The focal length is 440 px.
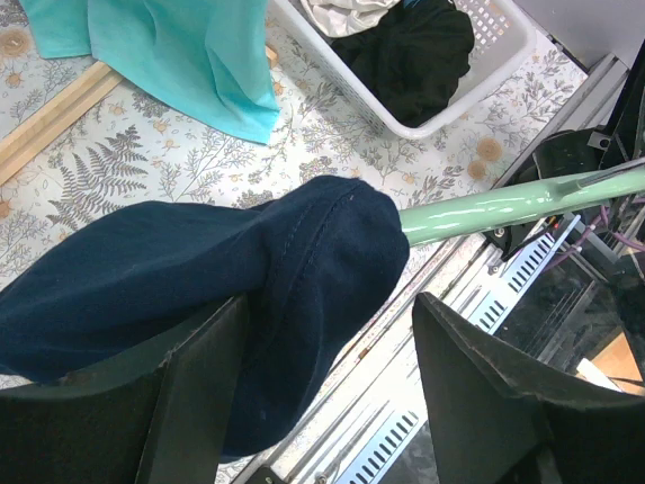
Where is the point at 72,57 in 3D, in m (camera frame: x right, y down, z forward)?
(-0.333, -0.245, 0.586)

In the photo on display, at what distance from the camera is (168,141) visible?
0.580 m

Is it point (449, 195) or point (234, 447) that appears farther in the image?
point (449, 195)

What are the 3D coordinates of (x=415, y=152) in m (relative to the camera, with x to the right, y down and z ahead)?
(0.135, -0.129, 0.627)

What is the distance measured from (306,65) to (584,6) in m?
0.481

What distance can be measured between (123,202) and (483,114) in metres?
0.527

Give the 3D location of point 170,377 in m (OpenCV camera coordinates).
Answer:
(-0.028, 0.025, 0.080)

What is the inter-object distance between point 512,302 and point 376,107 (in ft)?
1.072

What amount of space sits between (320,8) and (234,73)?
184 mm

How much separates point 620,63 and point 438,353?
0.841m

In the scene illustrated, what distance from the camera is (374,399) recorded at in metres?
0.547

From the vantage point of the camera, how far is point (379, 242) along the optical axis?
13.8 cm

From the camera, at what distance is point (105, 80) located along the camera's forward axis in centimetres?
56.5

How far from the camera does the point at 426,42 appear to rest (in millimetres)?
567

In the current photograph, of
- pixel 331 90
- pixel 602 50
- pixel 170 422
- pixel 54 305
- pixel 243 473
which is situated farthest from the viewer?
pixel 602 50

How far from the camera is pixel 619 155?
0.261 m

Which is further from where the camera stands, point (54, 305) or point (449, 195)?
point (449, 195)

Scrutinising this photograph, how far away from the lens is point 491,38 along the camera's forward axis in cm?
61.9

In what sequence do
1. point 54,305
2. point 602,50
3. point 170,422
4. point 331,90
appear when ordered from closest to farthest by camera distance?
point 170,422
point 54,305
point 331,90
point 602,50

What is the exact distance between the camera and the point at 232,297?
0.131 metres

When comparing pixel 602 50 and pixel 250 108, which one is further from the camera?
pixel 602 50

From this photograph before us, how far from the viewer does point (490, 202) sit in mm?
181

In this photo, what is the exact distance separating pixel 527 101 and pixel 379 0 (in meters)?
0.291
